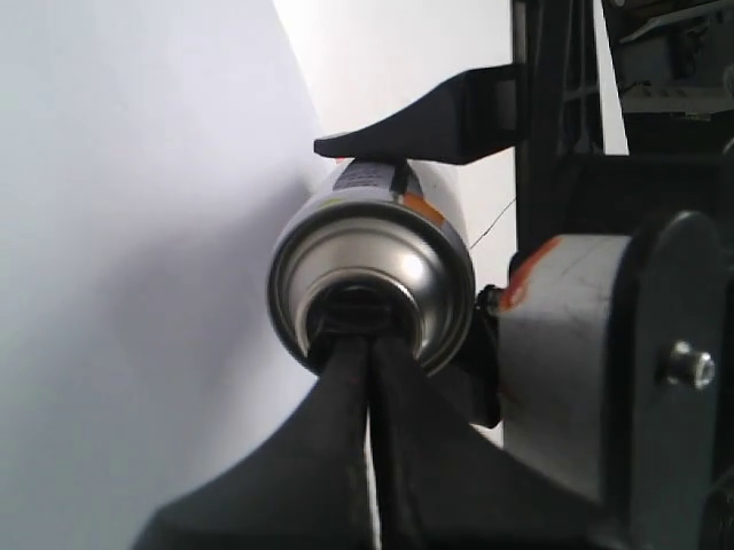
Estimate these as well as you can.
the spot at (65,59)-the spot at (249,55) closer to camera ... the spot at (65,59)
greater camera distance (the spot at (289,62), the spot at (723,39)) ... the spot at (723,39)
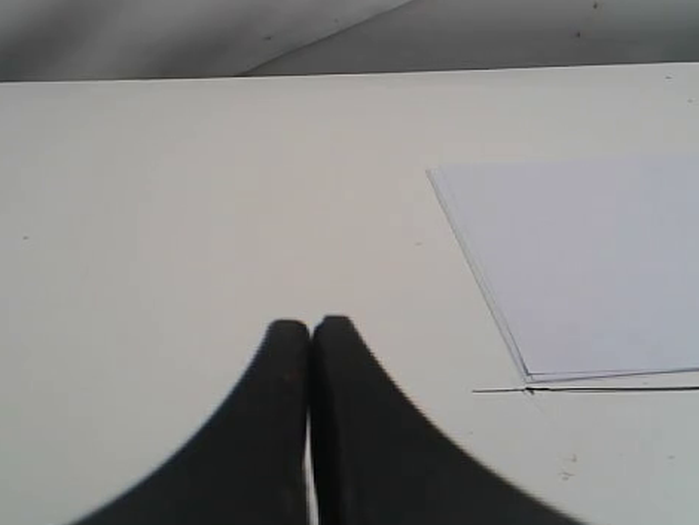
the spot at (149,498)-the spot at (92,326) closer to camera ... the spot at (149,498)
greater camera distance (the spot at (314,339), the spot at (183,266)) ... the spot at (183,266)
